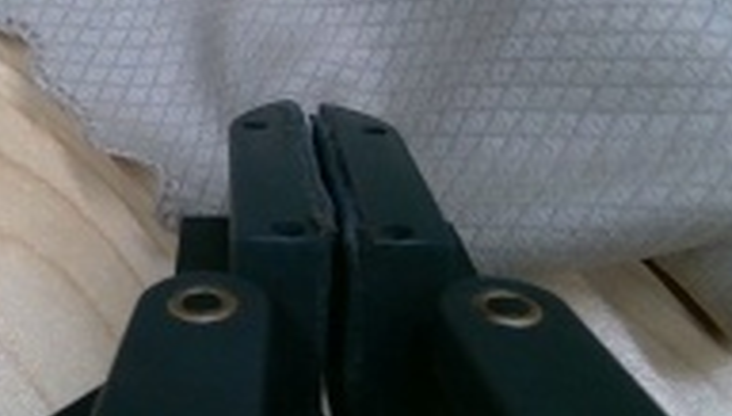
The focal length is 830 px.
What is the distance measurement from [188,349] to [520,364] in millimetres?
25

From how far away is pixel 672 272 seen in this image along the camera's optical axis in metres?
0.113

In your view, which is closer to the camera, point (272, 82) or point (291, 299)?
point (291, 299)

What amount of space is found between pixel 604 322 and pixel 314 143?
4.3cm

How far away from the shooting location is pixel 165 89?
0.099m

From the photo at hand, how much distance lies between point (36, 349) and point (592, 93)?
0.245 ft

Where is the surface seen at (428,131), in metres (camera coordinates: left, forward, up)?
(-0.007, 0.103, 0.009)

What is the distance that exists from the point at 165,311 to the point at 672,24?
0.217 feet

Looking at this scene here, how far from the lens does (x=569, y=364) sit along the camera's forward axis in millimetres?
67

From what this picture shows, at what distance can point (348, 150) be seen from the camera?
90 mm

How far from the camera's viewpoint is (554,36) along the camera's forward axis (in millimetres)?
100

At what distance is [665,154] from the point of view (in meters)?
0.098

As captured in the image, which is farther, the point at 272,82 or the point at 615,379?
the point at 272,82

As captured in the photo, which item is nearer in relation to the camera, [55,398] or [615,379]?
[615,379]

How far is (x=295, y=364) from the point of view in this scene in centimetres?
7.7

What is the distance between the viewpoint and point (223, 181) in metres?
0.097

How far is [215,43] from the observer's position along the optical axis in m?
0.103

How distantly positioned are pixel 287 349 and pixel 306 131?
28 mm

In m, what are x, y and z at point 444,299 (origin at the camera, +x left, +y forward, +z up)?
(-0.006, 0.073, -0.008)

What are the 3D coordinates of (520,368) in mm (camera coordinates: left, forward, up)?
(-11, 65, -12)

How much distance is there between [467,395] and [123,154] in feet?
0.174
